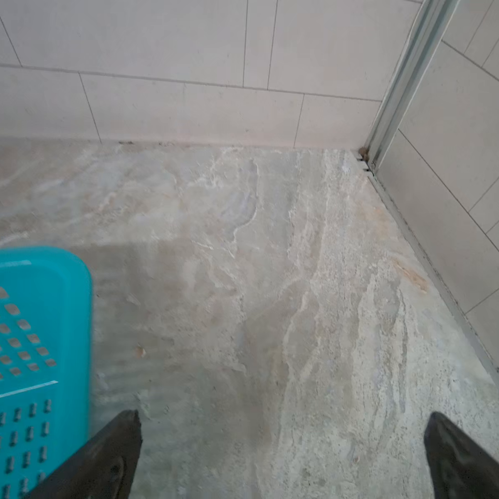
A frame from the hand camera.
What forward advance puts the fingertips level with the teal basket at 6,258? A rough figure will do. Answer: 8cm
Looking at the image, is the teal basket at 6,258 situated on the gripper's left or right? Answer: Left
